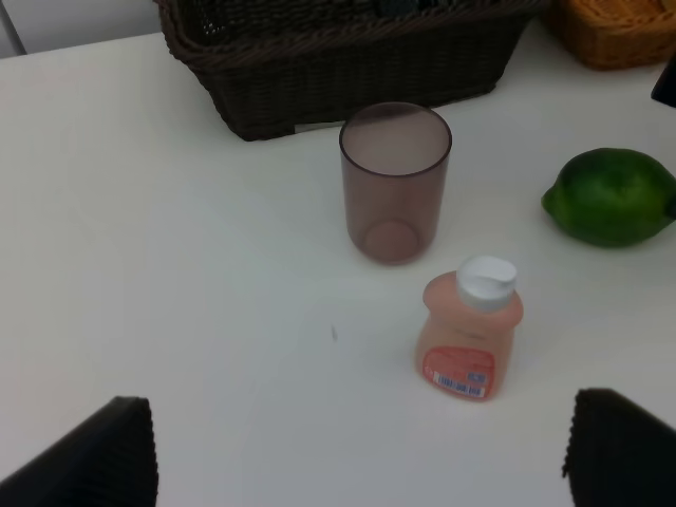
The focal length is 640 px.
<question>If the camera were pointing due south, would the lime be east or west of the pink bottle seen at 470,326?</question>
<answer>west</answer>
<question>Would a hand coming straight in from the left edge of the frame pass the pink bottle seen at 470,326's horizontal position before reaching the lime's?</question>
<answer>yes</answer>
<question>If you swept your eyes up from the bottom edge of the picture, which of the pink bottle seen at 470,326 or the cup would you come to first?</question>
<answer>the pink bottle</answer>
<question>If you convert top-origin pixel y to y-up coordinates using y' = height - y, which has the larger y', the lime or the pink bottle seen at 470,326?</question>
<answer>the lime</answer>
